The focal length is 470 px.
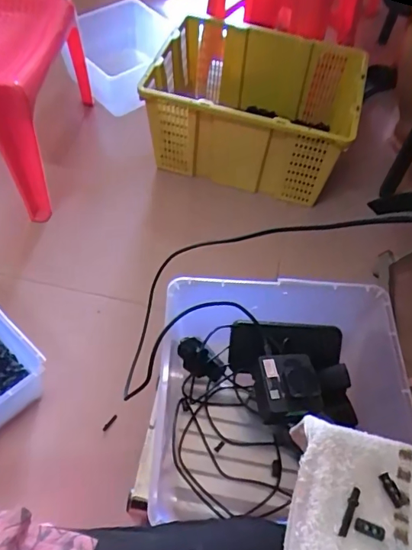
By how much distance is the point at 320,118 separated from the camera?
138.7 centimetres

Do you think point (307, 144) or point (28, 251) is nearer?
point (307, 144)

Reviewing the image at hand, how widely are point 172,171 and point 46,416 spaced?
698mm

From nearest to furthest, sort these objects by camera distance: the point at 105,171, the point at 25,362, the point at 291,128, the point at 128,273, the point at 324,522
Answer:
the point at 324,522
the point at 25,362
the point at 291,128
the point at 105,171
the point at 128,273

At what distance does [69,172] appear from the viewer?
4.229ft

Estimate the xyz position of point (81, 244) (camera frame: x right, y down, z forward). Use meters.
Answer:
(-0.385, -0.094, 1.447)

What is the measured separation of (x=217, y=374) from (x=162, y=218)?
797mm

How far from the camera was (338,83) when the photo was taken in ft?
4.126

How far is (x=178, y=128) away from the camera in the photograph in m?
1.127

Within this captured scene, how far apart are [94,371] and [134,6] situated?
43.58 inches

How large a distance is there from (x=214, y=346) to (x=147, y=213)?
80.0cm

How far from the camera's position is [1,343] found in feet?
2.964

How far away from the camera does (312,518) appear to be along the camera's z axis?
34.5 cm

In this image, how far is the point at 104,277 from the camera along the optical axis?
152.6 cm

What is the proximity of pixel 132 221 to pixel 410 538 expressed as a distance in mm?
1205

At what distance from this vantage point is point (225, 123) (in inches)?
42.37

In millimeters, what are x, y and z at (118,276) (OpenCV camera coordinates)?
(-286, 5, 1532)

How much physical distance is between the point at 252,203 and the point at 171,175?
0.234 metres

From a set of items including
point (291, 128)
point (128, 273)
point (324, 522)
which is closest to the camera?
point (324, 522)

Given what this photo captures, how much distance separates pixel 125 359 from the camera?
2.956 feet

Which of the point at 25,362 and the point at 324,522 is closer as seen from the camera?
the point at 324,522

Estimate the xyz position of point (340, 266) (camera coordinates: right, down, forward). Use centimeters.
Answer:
(31.3, -2.0, 108.4)

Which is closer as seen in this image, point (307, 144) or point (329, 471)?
point (329, 471)
